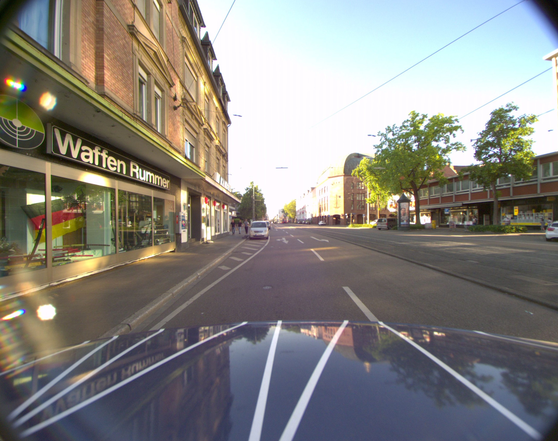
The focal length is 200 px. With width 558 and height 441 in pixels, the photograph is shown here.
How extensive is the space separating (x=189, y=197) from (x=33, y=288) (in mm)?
9480

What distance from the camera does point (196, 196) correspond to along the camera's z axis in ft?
40.0

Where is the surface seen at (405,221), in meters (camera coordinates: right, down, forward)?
(17.67, -0.14, 27.66)

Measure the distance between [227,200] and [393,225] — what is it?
87.8ft

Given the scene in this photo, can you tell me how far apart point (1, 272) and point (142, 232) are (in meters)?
4.23

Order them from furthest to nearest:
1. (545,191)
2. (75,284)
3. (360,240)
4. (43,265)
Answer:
(545,191), (360,240), (75,284), (43,265)

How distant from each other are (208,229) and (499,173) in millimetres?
29926

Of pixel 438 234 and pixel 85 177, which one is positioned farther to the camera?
pixel 438 234

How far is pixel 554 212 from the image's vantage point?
2097 centimetres

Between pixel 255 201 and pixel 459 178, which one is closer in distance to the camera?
pixel 459 178

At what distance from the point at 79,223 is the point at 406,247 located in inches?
523

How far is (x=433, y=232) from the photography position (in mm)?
25188

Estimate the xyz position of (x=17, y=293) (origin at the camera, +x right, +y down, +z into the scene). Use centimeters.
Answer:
(-469, 126, 350)

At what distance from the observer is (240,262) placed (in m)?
8.09

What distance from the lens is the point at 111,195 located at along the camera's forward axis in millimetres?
5603

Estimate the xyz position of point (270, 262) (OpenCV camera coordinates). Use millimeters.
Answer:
(-365, 1597, 7825)

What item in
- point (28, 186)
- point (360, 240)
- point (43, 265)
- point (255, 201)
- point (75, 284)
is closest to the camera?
point (43, 265)

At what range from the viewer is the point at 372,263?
23.7ft

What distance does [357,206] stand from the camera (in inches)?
2489

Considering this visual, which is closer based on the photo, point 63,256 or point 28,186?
point 63,256

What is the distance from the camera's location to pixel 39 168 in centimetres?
387

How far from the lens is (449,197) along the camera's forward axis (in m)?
30.7

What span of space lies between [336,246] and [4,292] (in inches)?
473
